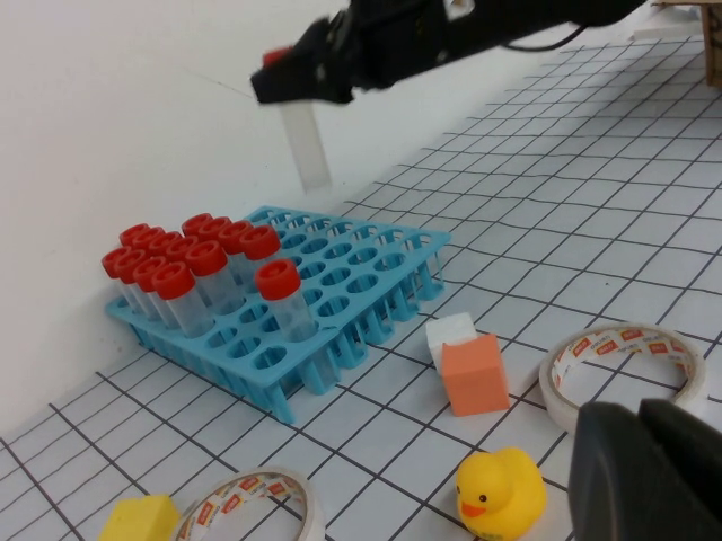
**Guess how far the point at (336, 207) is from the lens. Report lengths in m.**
0.793 metres from the camera.

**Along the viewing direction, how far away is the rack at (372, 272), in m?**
I'd say 0.522 metres.

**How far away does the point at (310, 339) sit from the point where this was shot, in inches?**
That's 18.7 inches.

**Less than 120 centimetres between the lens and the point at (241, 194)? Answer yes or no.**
Yes

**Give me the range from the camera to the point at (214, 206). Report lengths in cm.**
I'd say 69.5 centimetres.

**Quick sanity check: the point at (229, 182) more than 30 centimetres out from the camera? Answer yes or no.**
Yes

